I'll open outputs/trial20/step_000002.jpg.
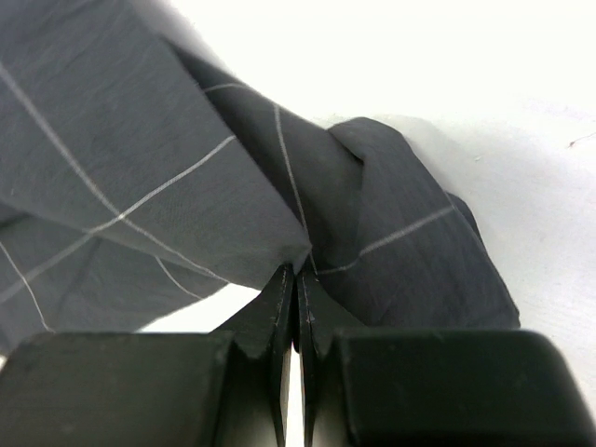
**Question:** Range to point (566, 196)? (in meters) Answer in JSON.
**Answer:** {"estimate_m": 0.151}

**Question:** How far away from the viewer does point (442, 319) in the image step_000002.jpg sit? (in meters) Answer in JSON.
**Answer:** {"estimate_m": 0.154}

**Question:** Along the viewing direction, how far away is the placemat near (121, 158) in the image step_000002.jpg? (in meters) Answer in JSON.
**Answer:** {"estimate_m": 0.169}

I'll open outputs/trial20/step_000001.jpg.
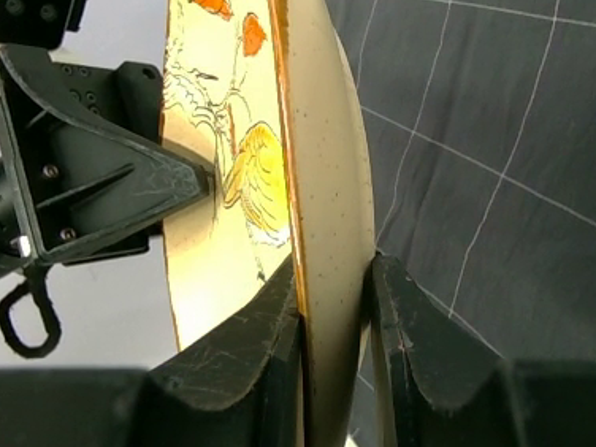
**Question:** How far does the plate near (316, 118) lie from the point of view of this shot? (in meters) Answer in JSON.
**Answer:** {"estimate_m": 0.119}

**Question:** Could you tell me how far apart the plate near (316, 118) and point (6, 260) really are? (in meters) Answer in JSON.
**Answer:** {"estimate_m": 0.279}

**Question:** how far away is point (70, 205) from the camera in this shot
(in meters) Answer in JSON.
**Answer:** {"estimate_m": 0.284}

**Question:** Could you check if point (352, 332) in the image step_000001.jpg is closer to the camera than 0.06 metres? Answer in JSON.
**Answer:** {"estimate": false}

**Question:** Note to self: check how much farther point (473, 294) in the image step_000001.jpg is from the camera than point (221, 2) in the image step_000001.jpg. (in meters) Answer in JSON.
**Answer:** {"estimate_m": 0.142}

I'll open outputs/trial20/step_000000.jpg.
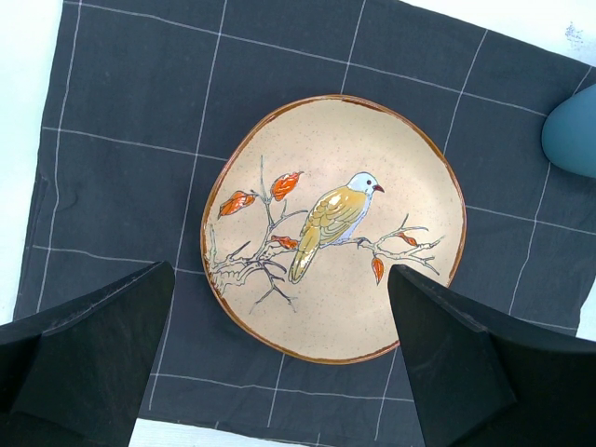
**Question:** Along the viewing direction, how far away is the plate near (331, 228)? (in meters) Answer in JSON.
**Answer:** {"estimate_m": 0.285}

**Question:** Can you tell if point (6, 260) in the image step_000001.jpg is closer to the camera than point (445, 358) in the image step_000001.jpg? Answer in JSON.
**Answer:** {"estimate": false}

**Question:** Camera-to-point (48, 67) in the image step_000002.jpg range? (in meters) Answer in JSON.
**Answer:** {"estimate_m": 0.172}

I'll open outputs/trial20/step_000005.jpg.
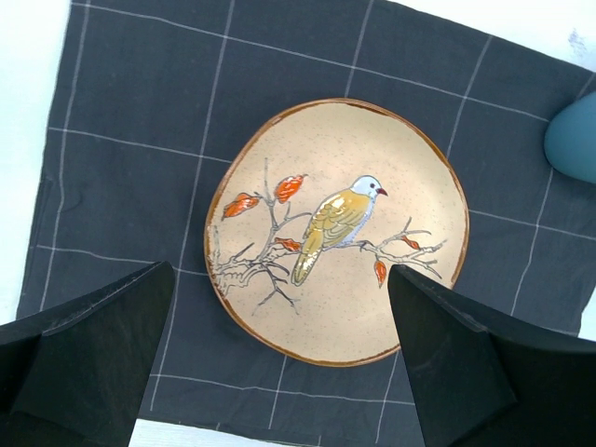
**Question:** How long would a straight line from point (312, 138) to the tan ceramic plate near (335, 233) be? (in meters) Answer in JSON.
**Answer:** {"estimate_m": 0.075}

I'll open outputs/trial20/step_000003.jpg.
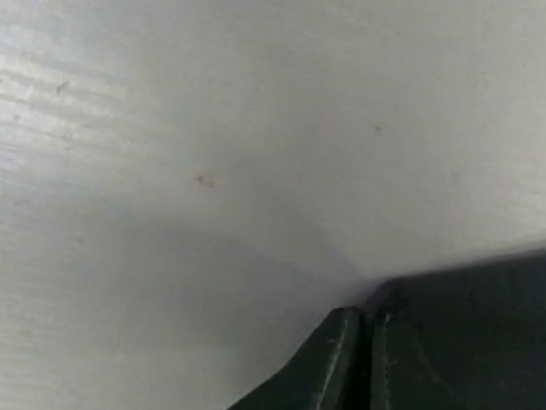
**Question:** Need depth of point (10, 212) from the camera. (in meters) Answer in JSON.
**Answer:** {"estimate_m": 0.131}

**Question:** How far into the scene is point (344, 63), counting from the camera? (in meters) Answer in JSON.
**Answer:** {"estimate_m": 0.124}

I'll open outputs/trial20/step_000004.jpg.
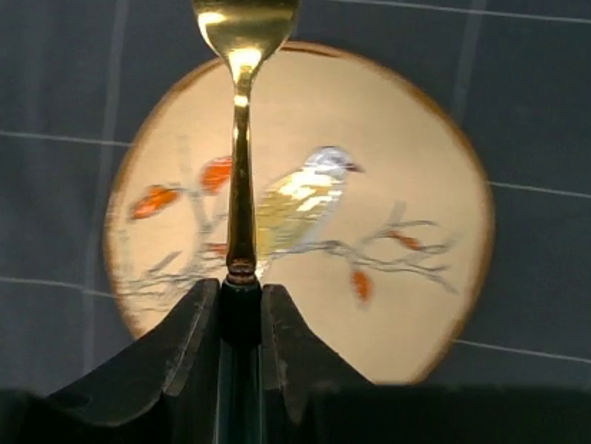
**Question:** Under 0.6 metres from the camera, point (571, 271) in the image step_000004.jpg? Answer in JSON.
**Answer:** {"estimate": true}

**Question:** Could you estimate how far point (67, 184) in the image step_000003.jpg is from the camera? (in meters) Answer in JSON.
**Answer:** {"estimate_m": 0.129}

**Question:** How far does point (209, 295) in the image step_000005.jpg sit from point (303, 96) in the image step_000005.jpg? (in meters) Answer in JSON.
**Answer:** {"estimate_m": 0.169}

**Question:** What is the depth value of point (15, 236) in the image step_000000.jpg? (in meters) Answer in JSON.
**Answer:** {"estimate_m": 0.267}

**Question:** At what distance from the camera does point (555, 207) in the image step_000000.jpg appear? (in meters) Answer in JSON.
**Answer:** {"estimate_m": 0.312}

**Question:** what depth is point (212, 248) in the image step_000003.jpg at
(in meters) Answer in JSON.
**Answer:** {"estimate_m": 0.135}

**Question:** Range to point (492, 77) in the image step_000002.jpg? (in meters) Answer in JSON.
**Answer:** {"estimate_m": 0.145}

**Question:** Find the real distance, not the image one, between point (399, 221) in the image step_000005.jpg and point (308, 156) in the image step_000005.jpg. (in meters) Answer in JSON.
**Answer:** {"estimate_m": 0.090}

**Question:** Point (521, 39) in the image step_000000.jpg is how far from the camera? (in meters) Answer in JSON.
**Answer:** {"estimate_m": 0.294}

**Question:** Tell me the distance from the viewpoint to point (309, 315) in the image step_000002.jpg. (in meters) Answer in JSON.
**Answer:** {"estimate_m": 0.091}

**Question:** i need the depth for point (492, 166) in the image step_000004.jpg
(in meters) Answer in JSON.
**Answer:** {"estimate_m": 0.304}

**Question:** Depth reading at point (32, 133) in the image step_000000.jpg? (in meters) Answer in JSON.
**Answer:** {"estimate_m": 0.260}

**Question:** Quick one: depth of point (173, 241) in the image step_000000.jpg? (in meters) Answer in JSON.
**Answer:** {"estimate_m": 0.276}

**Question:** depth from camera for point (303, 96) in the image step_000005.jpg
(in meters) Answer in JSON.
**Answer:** {"estimate_m": 0.278}

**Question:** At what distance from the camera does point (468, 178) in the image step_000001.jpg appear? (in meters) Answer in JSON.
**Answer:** {"estimate_m": 0.366}

